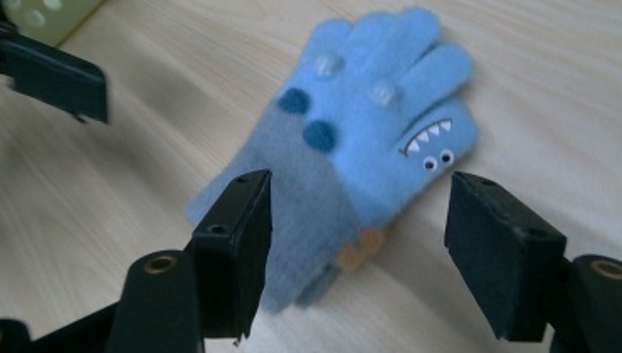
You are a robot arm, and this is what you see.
Query: Distance of the spot at pixel [52, 293] relative to the spot at pixel [355, 108]?
1. 18.0 cm 2. 29.5 cm
Result: 1
Query: How far away does the spot at pixel [52, 293] sit from the point where this was shot?
1. 29.6 cm 2. 45.5 cm 3. 69.9 cm 4. 19.3 cm
Result: 4
Query: Quick one: depth of the spot at pixel [355, 108]?
1. 4.7 cm 2. 14.8 cm 3. 2.7 cm 4. 8.3 cm
Result: 2
Query: please estimate depth for the spot at pixel [382, 331]
1. 13.6 cm 2. 7.3 cm
Result: 1
Query: depth of the spot at pixel [180, 197]
1. 37.4 cm 2. 150.7 cm 3. 75.1 cm 4. 18.6 cm
Result: 4
Query: Can you tell if the spot at pixel [495, 231] is more than 4 cm away from the camera?
1. Yes 2. No
Result: 1
Query: Tell me how far into the scene the spot at pixel [422, 231] sits, measured from the camera.
1. 14.2 cm 2. 7.8 cm 3. 26.0 cm 4. 47.3 cm
Result: 1
